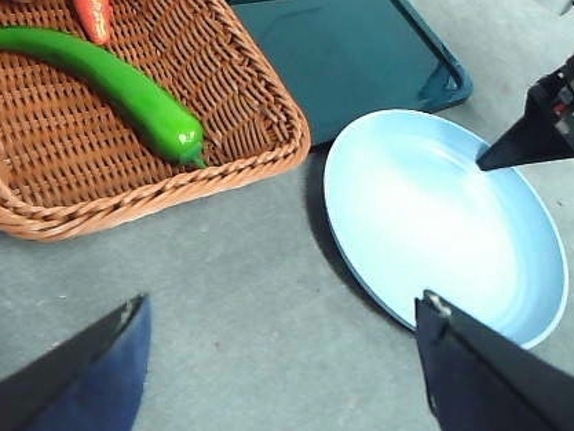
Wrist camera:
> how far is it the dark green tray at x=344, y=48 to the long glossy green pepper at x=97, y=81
About 239 millimetres, straight-line.
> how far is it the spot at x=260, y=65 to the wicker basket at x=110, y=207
About 143 millimetres, straight-line.
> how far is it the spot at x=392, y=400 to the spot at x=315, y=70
About 265 millimetres, straight-line.
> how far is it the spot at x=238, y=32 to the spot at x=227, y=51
About 14 millimetres, straight-line.
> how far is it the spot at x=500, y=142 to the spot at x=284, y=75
About 177 millimetres, straight-line.
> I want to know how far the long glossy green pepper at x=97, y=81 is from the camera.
Somewhere near 379 millimetres.
